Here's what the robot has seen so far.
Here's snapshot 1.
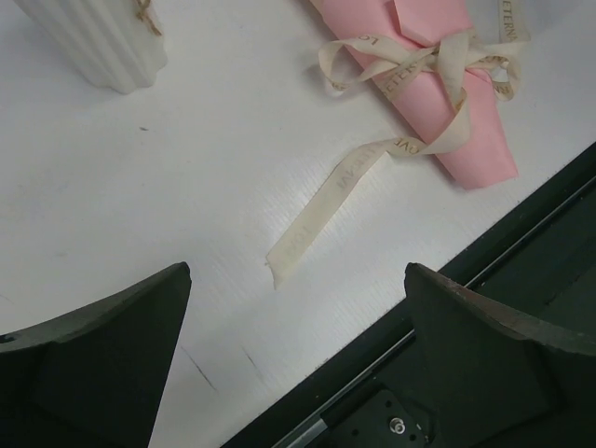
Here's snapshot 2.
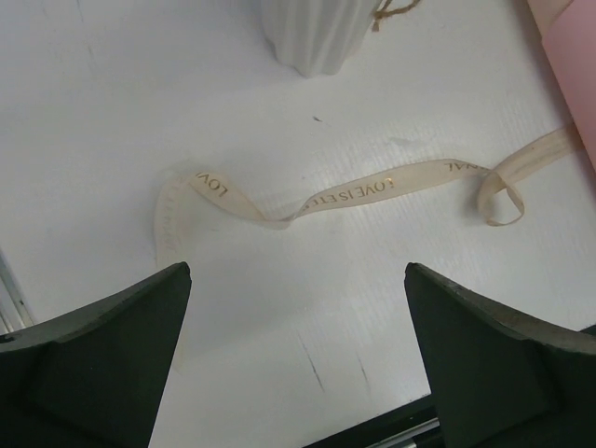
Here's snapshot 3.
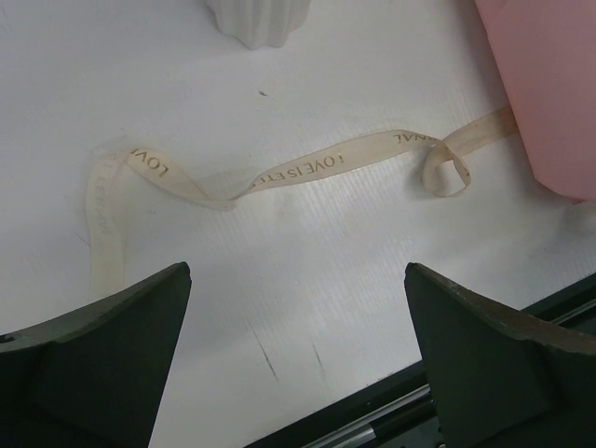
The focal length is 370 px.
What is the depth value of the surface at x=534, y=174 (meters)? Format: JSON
{"answer_m": 0.332}

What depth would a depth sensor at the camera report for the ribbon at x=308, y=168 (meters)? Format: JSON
{"answer_m": 0.303}

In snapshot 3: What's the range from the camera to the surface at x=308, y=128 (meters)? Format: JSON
{"answer_m": 0.301}

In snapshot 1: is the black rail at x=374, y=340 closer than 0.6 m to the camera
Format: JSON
{"answer": true}

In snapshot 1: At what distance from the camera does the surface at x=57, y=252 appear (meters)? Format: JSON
{"answer_m": 0.308}

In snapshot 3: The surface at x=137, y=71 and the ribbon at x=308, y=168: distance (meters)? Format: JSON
{"answer_m": 0.152}

